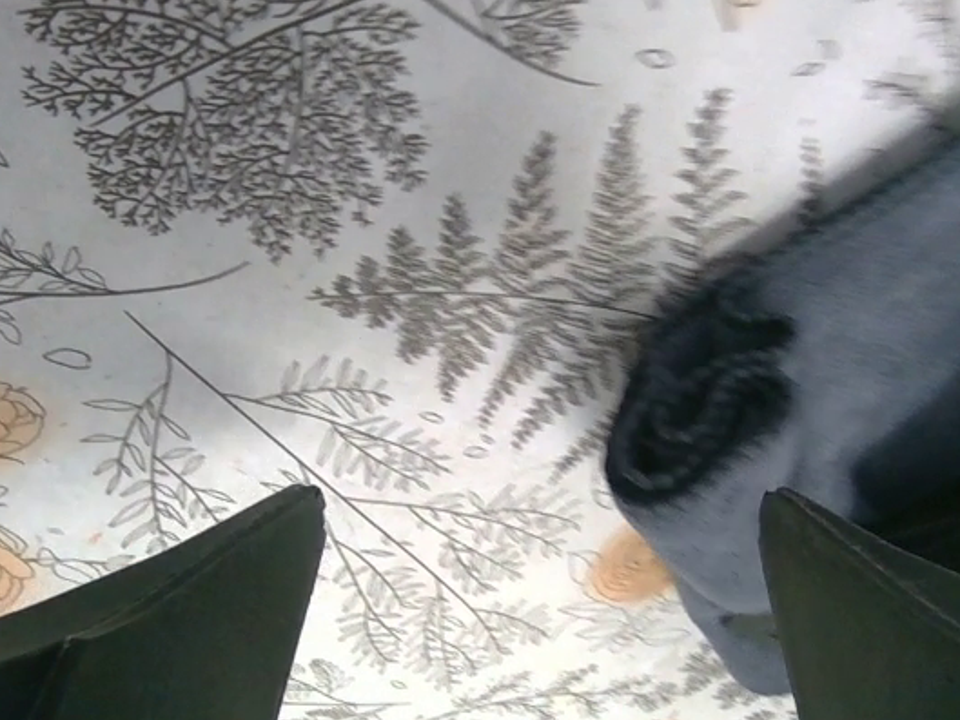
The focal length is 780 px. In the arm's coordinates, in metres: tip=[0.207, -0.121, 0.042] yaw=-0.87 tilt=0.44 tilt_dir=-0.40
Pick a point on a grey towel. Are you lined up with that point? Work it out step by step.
Grey towel: pixel (873, 350)
Spot straight below the gripper: (475, 389)
Gap right in the image ~ 0.104 m
Gap up in the image ~ -0.009 m (as if seen from straight overhead; perspective puts the point's pixel above the landing spot)
Image right, in the arm's axes = (cos(yaw), sin(yaw)) = (cos(-0.87), sin(-0.87)) = (0.645, -0.764)
Image up, in the arm's axes = (-sin(yaw), cos(yaw)) = (0.764, 0.645)
Move = gap right * image right + gap up * image up = 0.104 * (0.645, -0.764) + (-0.009) * (0.764, 0.645) = (0.060, -0.085) m
Goal = tip + move = (0.207, -0.121) + (0.060, -0.085) = (0.267, -0.206) m
Length of the move = sqrt(0.060**2 + (-0.085)**2) = 0.104 m
Lined up (within 0.02 m)? 0.104 >= 0.02, so no
